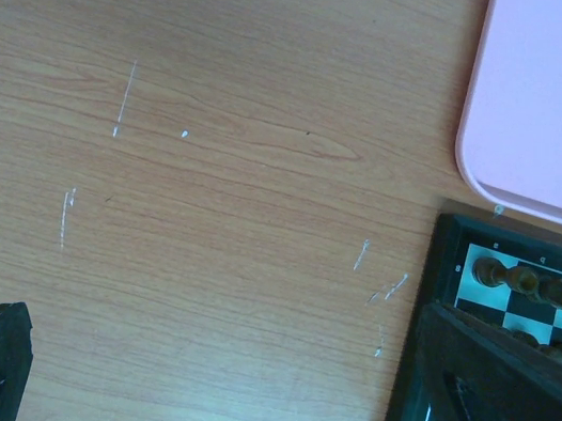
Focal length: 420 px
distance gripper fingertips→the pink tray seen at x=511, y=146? 257 mm.
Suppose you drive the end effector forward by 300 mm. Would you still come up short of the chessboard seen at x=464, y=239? No.
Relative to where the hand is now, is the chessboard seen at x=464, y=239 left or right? Right.
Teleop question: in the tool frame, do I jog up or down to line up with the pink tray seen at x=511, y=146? Down.
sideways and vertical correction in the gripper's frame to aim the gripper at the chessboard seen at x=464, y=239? Right: 141 mm, down: 63 mm.
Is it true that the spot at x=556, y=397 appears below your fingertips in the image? Yes.
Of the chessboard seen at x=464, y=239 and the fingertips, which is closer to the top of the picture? The chessboard seen at x=464, y=239.
